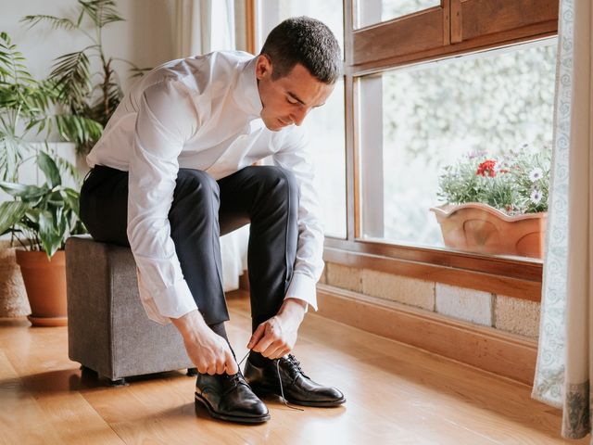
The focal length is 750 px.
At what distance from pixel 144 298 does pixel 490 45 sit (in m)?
1.20

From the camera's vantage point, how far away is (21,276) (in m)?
3.03

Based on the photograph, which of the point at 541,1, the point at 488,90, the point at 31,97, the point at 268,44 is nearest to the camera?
the point at 268,44

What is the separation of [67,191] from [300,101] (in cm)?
148

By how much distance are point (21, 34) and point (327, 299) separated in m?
1.91

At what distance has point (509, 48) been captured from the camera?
82.9 inches

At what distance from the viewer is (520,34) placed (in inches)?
78.7

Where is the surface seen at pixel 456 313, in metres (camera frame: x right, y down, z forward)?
(0.48, 0.28, 2.26)

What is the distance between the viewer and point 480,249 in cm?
220

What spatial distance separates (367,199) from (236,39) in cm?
115

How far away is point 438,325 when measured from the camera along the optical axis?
7.45 feet

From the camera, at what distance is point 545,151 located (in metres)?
2.12

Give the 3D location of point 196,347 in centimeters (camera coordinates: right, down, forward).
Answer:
(-21, 26, 154)

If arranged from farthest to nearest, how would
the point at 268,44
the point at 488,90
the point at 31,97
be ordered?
the point at 31,97 > the point at 488,90 > the point at 268,44

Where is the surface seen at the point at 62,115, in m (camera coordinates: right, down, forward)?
(-1.03, -0.47, 3.29)

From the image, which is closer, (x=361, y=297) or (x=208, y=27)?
(x=361, y=297)

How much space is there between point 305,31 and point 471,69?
3.33 feet

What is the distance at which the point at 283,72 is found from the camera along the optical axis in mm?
1576

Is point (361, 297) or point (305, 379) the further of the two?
point (361, 297)

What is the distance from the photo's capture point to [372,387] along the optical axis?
1924 millimetres

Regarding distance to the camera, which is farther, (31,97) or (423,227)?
(31,97)

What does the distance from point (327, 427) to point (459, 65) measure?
4.40ft

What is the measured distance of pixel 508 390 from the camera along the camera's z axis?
1898mm
